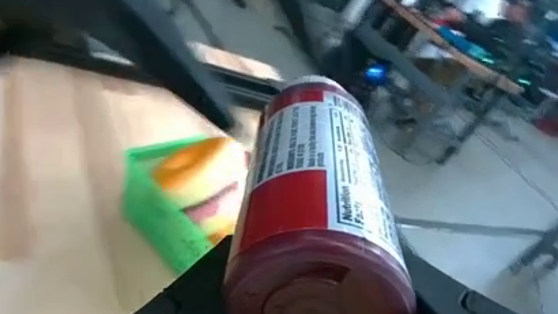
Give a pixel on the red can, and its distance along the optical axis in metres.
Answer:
(315, 235), 0.071 metres

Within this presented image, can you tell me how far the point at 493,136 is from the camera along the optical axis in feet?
16.32

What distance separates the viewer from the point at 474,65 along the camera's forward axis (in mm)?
3140

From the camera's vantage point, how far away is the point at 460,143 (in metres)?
3.73

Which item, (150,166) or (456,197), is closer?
(150,166)

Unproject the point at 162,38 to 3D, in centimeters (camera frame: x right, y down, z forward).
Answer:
(-3.5, -3.5, 13.2)

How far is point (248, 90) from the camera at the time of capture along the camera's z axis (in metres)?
0.69

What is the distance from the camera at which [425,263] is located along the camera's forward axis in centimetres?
8.6

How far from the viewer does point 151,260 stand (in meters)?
0.35

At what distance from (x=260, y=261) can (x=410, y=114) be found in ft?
12.24

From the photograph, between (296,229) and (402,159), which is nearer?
(296,229)

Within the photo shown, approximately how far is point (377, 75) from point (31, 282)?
3.50 meters

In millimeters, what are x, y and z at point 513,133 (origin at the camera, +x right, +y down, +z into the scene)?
(2697, -262, 5159)

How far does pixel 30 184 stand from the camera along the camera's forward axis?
1.143 feet

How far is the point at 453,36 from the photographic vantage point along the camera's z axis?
3359mm

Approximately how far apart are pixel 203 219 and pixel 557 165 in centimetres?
548.2
